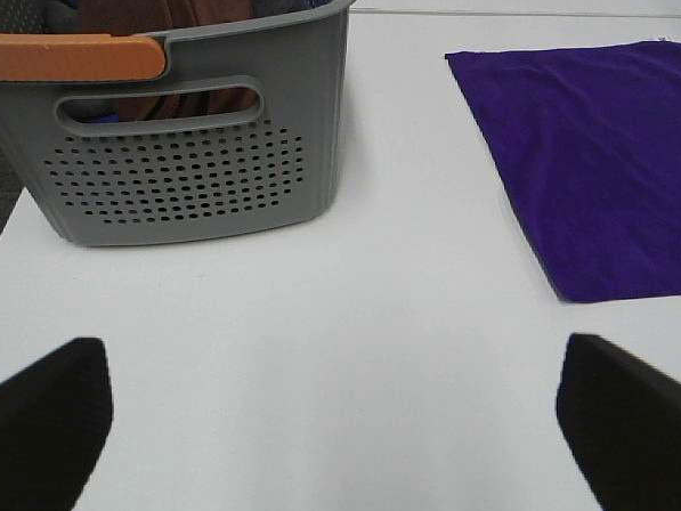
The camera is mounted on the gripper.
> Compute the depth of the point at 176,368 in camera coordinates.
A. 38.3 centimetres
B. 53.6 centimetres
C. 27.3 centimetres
A. 38.3 centimetres
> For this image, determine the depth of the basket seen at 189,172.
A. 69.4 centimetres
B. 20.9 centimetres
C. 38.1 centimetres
C. 38.1 centimetres
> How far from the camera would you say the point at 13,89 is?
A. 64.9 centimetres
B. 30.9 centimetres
B. 30.9 centimetres
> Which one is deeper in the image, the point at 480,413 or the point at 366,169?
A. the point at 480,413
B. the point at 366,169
B. the point at 366,169
